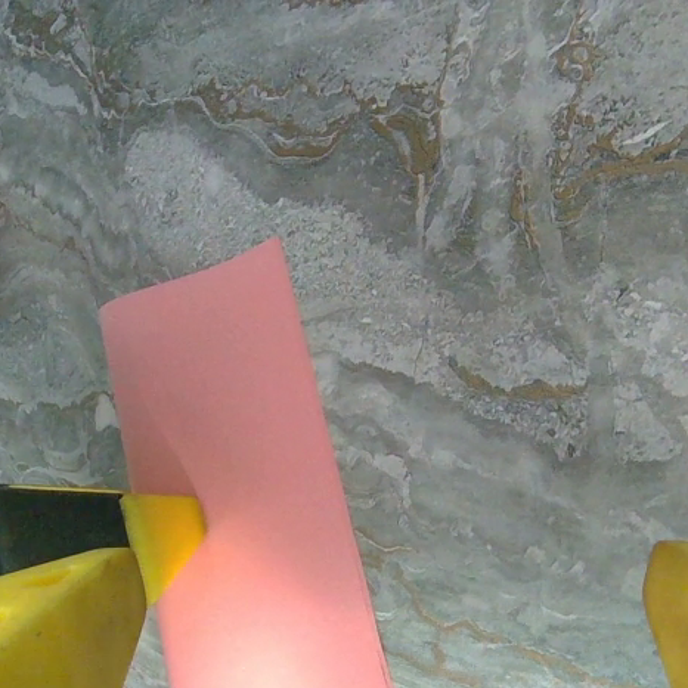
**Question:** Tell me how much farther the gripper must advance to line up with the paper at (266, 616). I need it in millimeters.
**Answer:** Approx. 83 millimeters

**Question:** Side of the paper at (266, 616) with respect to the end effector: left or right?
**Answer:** Left

